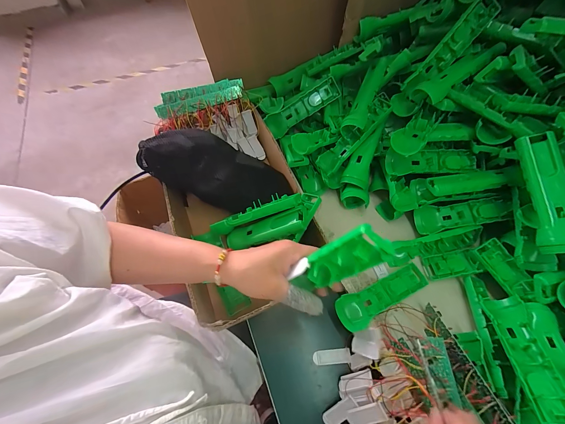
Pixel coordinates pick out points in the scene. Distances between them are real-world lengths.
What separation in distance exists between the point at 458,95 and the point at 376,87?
124 mm

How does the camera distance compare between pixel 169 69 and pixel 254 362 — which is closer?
pixel 254 362

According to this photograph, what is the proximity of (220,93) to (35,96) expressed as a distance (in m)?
1.174

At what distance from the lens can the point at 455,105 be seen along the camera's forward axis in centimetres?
41.2

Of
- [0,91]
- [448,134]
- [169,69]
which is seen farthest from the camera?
[169,69]

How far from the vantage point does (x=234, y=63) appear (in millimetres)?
690

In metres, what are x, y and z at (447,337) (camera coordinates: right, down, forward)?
(0.227, 0.173, 0.360)

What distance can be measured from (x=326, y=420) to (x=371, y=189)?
0.379 meters

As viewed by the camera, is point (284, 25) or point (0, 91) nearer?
point (284, 25)

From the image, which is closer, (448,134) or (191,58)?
(448,134)

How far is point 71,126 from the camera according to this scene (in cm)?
122.1

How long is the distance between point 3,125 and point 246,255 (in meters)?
1.447

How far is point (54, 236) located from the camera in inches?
9.27

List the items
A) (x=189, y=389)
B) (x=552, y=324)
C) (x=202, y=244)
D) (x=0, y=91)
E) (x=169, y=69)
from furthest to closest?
(x=169, y=69), (x=0, y=91), (x=552, y=324), (x=202, y=244), (x=189, y=389)

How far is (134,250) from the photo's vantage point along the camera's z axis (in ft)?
0.955

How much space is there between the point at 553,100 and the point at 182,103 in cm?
59.0

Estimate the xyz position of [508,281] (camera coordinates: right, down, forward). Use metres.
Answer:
(0.339, 0.104, 0.391)

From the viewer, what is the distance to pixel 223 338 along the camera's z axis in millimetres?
435

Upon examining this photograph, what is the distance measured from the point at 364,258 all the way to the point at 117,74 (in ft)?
5.311

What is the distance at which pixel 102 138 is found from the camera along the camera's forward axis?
4.186 ft

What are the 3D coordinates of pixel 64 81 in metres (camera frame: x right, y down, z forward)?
(-1.003, -0.603, 1.203)

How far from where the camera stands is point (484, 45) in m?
0.410

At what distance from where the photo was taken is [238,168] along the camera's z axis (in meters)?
0.468
